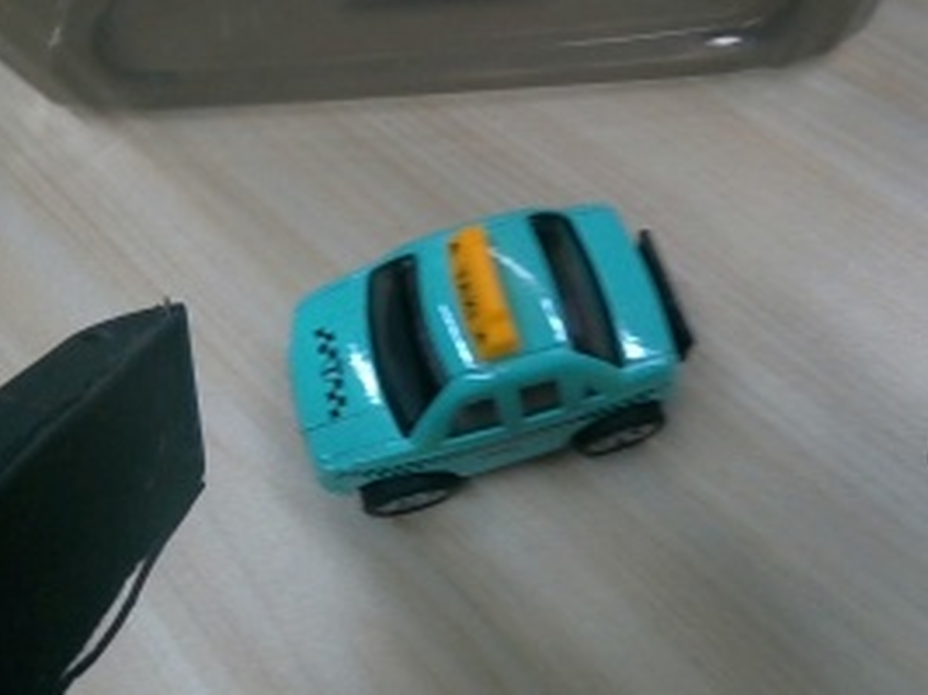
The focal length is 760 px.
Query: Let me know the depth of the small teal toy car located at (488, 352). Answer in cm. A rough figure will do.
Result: 11 cm
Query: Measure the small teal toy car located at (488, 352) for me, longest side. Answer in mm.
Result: 65 mm
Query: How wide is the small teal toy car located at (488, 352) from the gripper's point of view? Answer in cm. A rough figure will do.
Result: 4 cm
